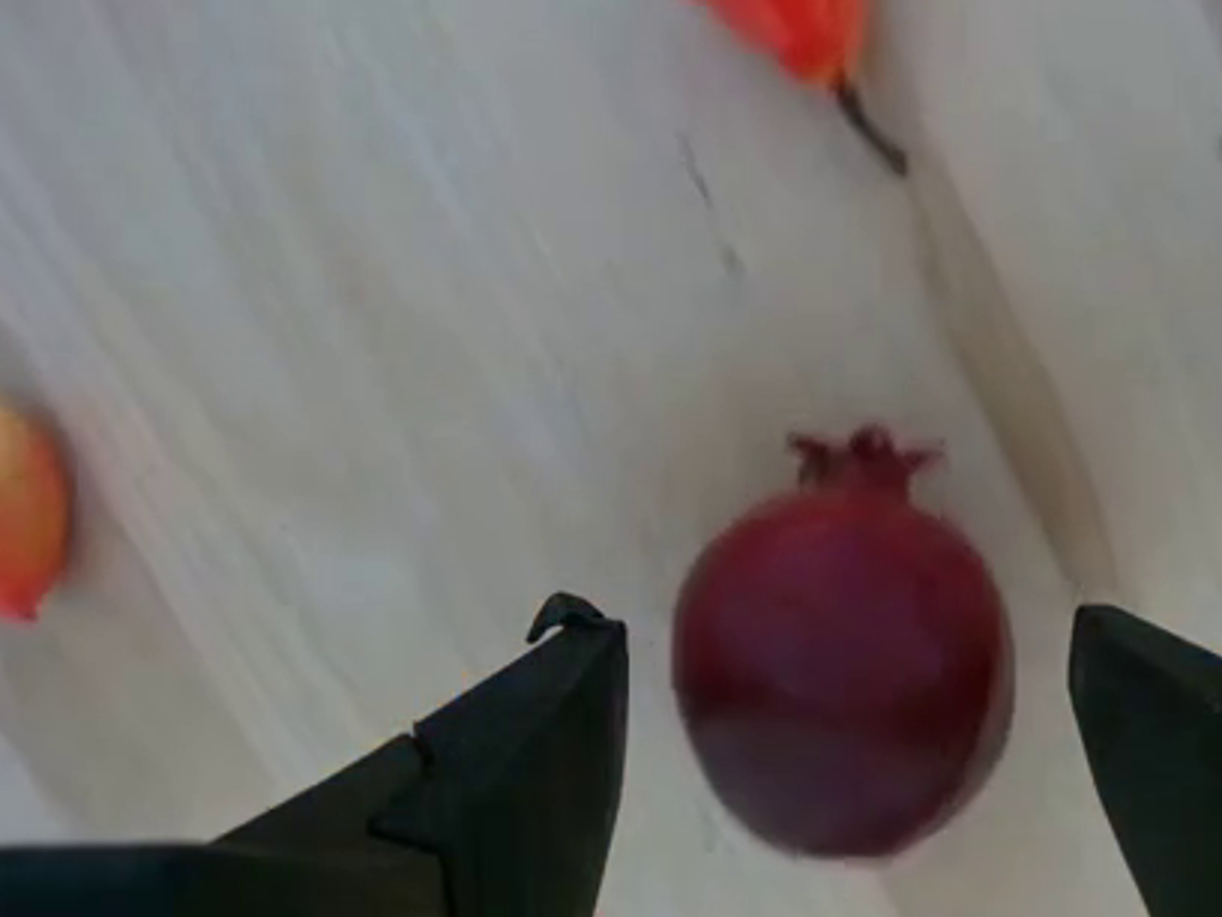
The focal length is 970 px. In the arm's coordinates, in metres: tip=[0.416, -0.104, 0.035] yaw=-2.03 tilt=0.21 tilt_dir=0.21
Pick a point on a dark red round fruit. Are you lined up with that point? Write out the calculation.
Dark red round fruit: pixel (846, 696)
Where the gripper would land: (846, 640)
Offset right in the picture ≈ 0.000 m
Offset up in the picture ≈ -0.002 m
Picture right, in the arm's axes = (cos(yaw), sin(yaw)) = (cos(-2.03), sin(-2.03)) = (-0.443, -0.896)
Picture up, in the arm's axes = (-sin(yaw), cos(yaw)) = (0.896, -0.443)
Move = offset right · picture right + offset up · picture up = 0.000 · (-0.443, -0.896) + (-0.002) · (0.896, -0.443) = (-0.002, 0.001) m
New position = tip + move = (0.416, -0.104) + (-0.002, 0.001) = (0.414, -0.103) m
Distance to move = √((-0.002)² + 0.001²) = 0.002 m
Lined up (within 0.02 m)? 0.002 < 0.02, so yes
